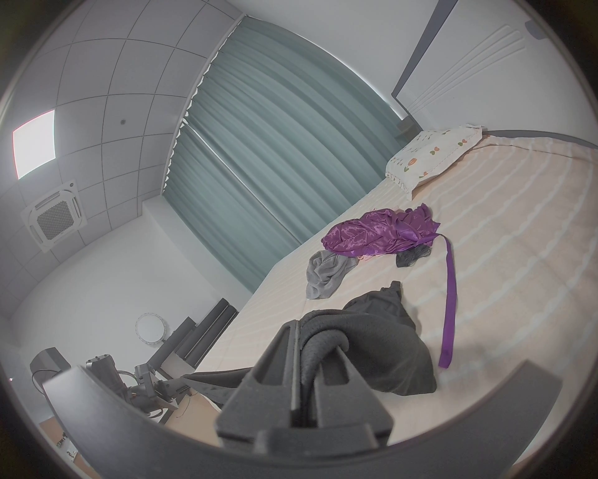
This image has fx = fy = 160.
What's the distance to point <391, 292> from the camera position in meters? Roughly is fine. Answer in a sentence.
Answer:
In camera coordinates, point <391, 292> has a depth of 0.3 metres.
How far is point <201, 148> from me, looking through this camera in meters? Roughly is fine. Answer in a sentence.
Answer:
From the lens, point <201, 148> is about 1.9 metres away.
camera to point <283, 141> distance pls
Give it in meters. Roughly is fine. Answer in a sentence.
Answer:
By my estimate, point <283, 141> is 1.5 metres from the camera.
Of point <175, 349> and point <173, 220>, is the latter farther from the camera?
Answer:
yes
